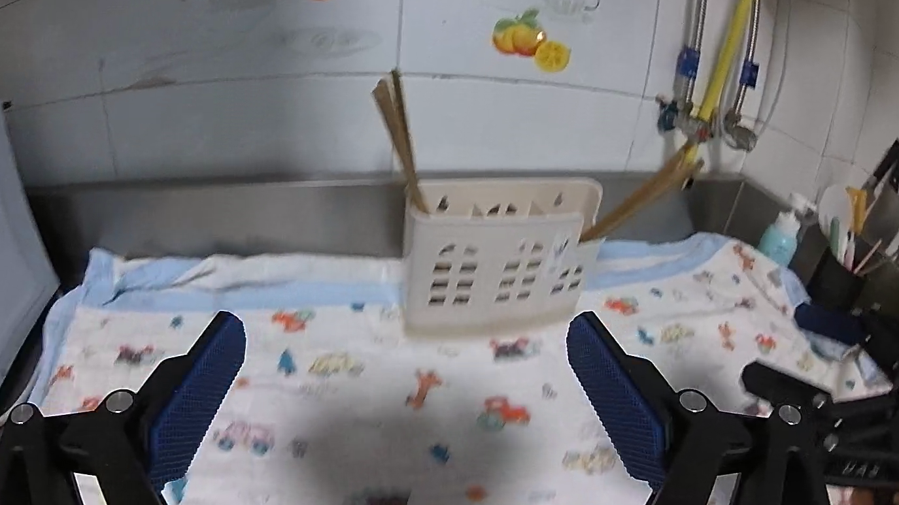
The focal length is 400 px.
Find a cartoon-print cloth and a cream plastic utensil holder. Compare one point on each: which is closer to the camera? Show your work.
Cartoon-print cloth: pixel (374, 476), depth: about 24.7 cm
Cream plastic utensil holder: pixel (497, 255), depth: about 33.1 cm
Comparison: 24.7 < 33.1
Closer: cartoon-print cloth
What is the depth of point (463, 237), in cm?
31.8
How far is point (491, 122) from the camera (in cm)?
44.3
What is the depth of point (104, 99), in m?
0.344
